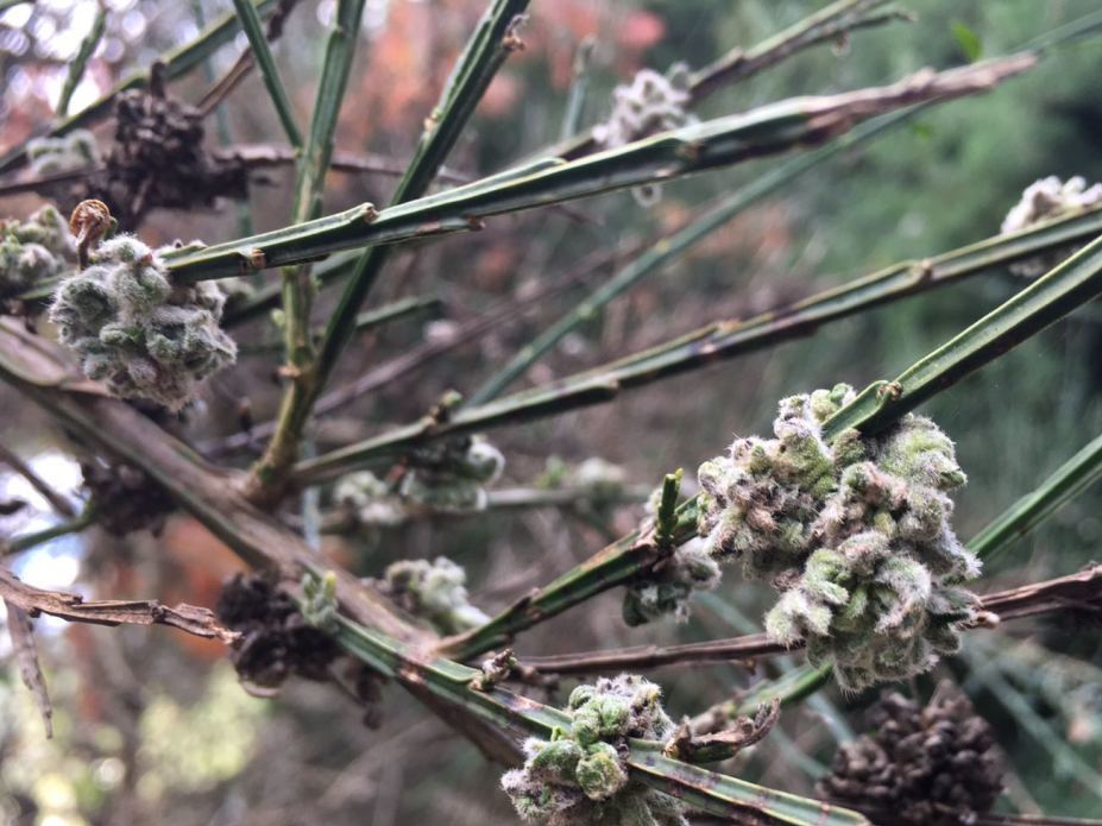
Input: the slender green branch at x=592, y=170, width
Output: 0.3 cm.
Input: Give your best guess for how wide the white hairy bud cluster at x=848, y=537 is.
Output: 2.2 cm.
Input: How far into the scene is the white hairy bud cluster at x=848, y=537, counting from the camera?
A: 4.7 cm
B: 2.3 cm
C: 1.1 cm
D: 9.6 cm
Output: D: 9.6 cm
